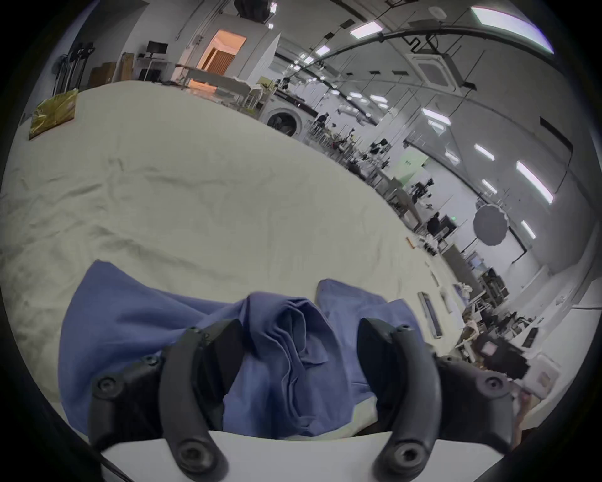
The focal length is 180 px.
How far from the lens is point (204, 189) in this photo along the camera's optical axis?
0.772 ft

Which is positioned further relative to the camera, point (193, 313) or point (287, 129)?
point (287, 129)

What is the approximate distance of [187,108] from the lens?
16.67 inches

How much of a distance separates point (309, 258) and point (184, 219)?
18.6cm

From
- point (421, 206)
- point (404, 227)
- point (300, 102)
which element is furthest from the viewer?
point (421, 206)

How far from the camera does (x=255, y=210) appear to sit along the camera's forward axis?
0.28 metres

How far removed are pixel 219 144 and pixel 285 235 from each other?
297 millimetres

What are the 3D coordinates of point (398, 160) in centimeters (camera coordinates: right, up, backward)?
(333.8, 278.8, -513.4)

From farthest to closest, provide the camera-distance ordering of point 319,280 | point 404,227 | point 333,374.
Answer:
point 404,227 → point 319,280 → point 333,374

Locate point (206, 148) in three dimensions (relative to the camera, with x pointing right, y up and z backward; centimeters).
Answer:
(-20.6, 20.2, -31.5)

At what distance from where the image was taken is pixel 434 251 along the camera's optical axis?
1901 millimetres

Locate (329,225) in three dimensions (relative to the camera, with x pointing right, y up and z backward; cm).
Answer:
(6.3, 3.6, -39.3)

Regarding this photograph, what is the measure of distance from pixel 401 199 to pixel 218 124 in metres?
2.40

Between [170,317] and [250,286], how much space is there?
91 millimetres

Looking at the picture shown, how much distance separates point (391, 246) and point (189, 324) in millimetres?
615

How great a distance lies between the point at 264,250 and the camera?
232mm

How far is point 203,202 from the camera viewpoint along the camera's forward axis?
0.22m

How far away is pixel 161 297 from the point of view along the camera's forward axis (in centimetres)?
11.7

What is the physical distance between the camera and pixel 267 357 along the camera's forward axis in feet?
0.44

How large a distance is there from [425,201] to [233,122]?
15.930 feet

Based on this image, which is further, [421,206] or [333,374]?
[421,206]

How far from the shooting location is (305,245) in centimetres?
29.0

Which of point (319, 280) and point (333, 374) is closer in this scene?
point (333, 374)
